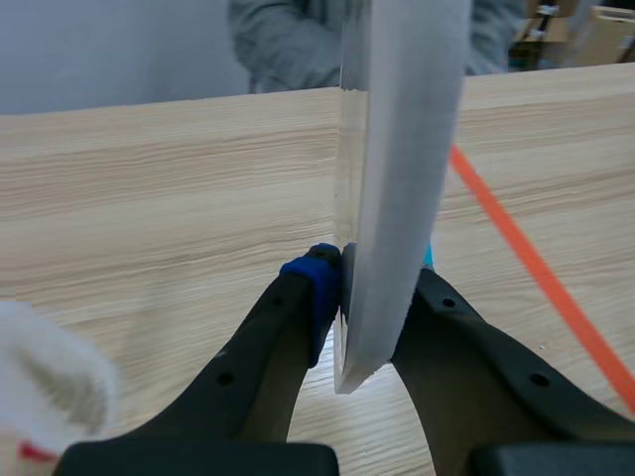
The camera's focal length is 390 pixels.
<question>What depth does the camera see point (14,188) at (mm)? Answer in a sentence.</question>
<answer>The camera is 337 mm from point (14,188).</answer>
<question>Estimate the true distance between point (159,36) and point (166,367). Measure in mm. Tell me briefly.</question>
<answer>Roughly 678 mm in a straight line.</answer>
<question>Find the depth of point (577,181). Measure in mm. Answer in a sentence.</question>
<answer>It's roughly 394 mm from the lens.</answer>
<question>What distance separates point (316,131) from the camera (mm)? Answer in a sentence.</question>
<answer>It's about 413 mm away.</answer>
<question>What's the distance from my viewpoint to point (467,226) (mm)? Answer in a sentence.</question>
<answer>Point (467,226) sits about 344 mm away.</answer>
